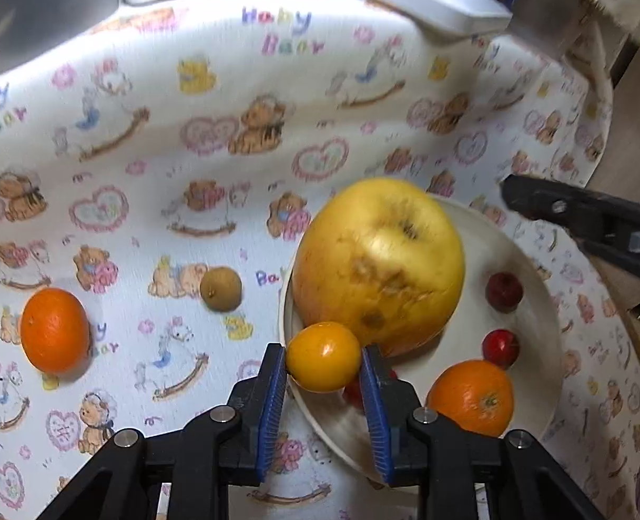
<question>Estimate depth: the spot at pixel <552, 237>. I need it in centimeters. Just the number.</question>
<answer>30.9</answer>
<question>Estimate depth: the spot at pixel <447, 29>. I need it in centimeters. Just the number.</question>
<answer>12.0</answer>
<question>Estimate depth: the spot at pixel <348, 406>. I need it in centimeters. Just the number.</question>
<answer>15.9</answer>
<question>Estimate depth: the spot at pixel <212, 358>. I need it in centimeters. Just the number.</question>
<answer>16.8</answer>
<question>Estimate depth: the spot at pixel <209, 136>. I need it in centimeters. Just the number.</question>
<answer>14.2</answer>
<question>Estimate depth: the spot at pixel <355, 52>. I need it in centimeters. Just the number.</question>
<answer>13.1</answer>
